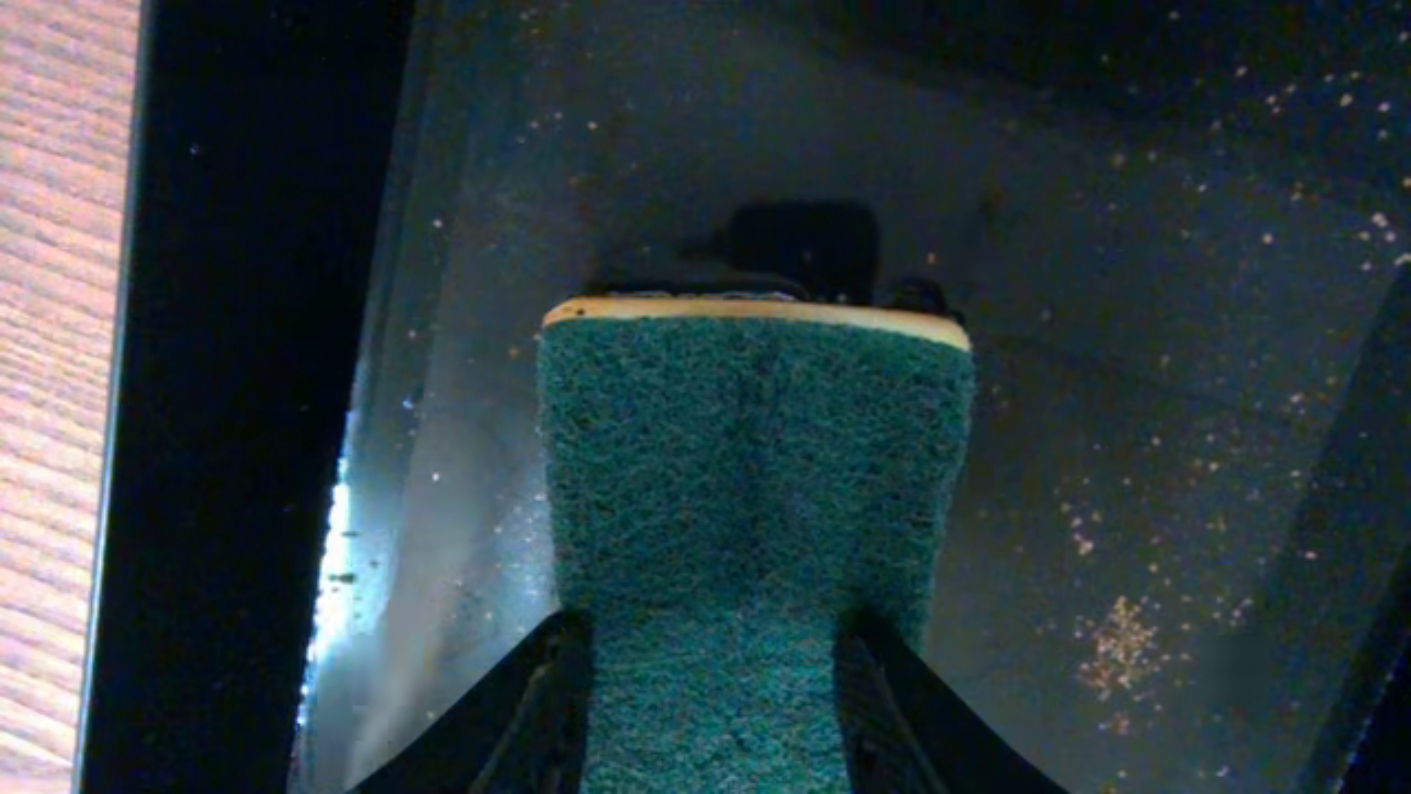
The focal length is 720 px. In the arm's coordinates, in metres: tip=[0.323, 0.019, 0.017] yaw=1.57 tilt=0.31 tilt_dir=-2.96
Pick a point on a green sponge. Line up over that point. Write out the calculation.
Green sponge: at (757, 433)
Spot straight below the gripper: (703, 651)
Gap right in the image: about 0.006 m
Gap up in the image: about 0.030 m
Image right, in the arm's axes = (cos(yaw), sin(yaw)) = (cos(1.57), sin(1.57)) = (0.001, 1.000)
Image up, in the arm's axes = (-sin(yaw), cos(yaw)) = (-1.000, 0.001)
Move = gap right * image right + gap up * image up = 0.006 * (0.001, 1.000) + 0.030 * (-1.000, 0.001) = (-0.030, 0.006) m
New position = tip + move = (0.323, 0.019) + (-0.030, 0.006) = (0.293, 0.025) m
Length of the move = sqrt((-0.030)^2 + 0.006^2) = 0.031 m
Lined up before moving (within 0.02 m)? 0.031 >= 0.02, so no
